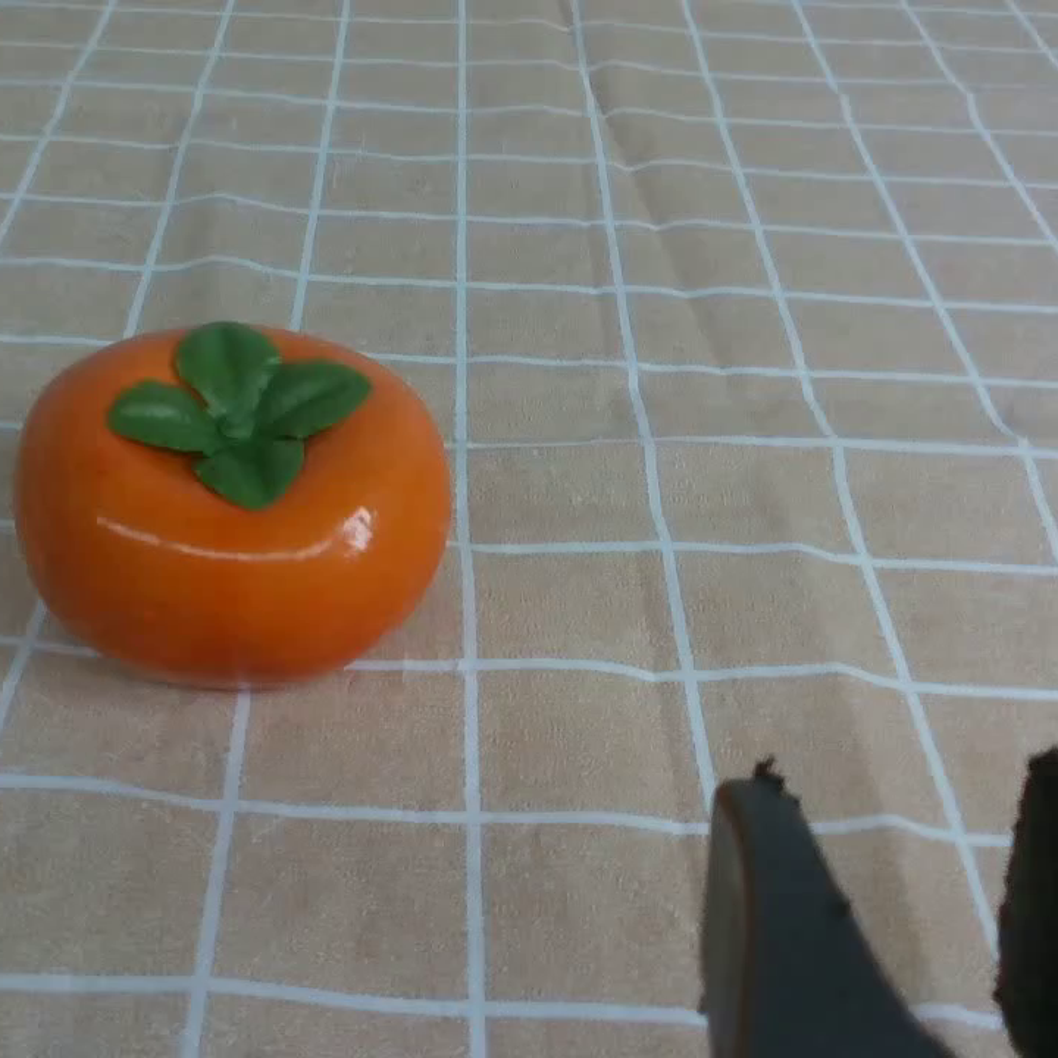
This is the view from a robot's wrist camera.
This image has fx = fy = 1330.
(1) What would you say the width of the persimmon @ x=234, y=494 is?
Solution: around 8.6 centimetres
